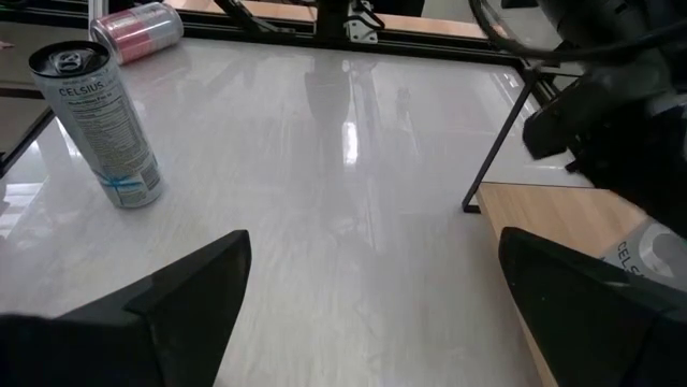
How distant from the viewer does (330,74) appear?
0.601 metres

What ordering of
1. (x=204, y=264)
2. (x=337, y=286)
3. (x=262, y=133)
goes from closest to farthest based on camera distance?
(x=204, y=264)
(x=337, y=286)
(x=262, y=133)

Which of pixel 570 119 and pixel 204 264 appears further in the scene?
pixel 570 119

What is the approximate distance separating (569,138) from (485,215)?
207mm

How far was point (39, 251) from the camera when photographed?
33.0 centimetres

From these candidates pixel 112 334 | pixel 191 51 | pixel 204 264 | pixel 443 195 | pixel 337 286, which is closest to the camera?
pixel 112 334

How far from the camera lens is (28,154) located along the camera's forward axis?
40.9 cm

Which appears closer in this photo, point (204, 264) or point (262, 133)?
point (204, 264)

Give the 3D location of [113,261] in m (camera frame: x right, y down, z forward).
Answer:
(-0.222, 0.065, 0.332)

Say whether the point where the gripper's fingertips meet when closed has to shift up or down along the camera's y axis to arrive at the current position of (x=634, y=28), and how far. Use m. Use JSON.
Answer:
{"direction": "up", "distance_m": 0.109}

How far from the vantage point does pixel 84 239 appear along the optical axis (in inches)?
13.53

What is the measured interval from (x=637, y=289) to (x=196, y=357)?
0.300ft

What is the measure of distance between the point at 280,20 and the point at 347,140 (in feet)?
1.183

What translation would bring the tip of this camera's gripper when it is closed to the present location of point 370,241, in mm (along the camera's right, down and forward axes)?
(18, 33, 270)

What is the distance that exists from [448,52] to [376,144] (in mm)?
317

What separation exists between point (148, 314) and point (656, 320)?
88 mm

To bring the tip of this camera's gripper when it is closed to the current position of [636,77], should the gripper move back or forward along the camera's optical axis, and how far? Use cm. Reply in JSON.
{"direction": "forward", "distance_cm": 3.9}

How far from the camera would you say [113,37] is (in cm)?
49.8

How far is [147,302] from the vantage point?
0.205 feet

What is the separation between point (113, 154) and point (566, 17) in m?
0.367

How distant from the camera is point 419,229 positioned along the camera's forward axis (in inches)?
15.61

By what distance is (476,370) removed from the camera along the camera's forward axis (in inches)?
11.86

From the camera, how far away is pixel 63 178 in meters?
0.391

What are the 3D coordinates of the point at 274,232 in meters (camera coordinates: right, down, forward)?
(-0.075, 0.041, 0.374)

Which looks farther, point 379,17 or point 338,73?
point 379,17

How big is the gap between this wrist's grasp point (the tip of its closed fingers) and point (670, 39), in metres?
0.191

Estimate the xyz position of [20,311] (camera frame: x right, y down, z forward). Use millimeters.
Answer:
(-274, 99, 293)
